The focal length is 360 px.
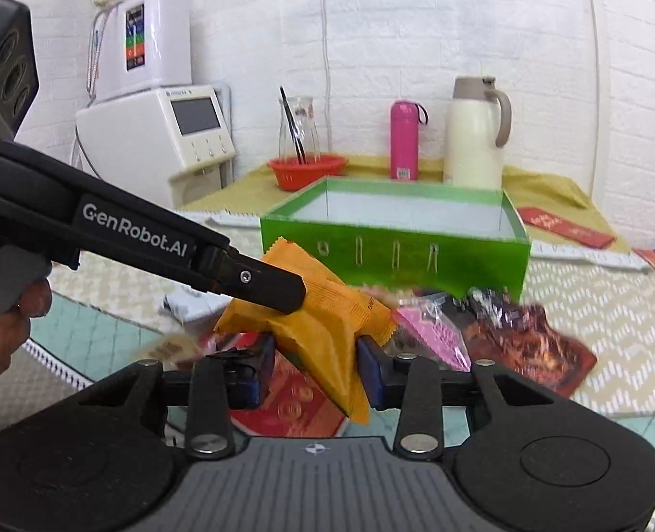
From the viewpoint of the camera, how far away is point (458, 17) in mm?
629

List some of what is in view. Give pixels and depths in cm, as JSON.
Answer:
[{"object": "open green box", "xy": [392, 251], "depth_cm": 34.0}]

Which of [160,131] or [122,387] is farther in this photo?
[160,131]

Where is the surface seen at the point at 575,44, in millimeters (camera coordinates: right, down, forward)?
(572, -493, 549)

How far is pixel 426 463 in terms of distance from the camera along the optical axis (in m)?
0.05

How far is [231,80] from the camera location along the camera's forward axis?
0.88 m

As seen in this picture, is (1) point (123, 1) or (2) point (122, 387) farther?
(1) point (123, 1)

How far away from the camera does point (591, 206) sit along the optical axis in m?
0.67

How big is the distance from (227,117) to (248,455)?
1009mm

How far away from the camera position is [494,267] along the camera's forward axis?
31.1 centimetres

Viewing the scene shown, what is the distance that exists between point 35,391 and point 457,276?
397 millimetres

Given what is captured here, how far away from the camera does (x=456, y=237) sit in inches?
12.28

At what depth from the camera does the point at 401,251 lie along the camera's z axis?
0.34 meters

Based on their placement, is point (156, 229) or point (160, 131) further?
point (160, 131)

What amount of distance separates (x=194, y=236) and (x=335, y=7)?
0.87m

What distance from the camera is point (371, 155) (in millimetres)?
844

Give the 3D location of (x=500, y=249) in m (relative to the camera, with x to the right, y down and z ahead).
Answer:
(0.159, -0.014, 0.302)

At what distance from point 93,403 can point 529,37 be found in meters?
0.91
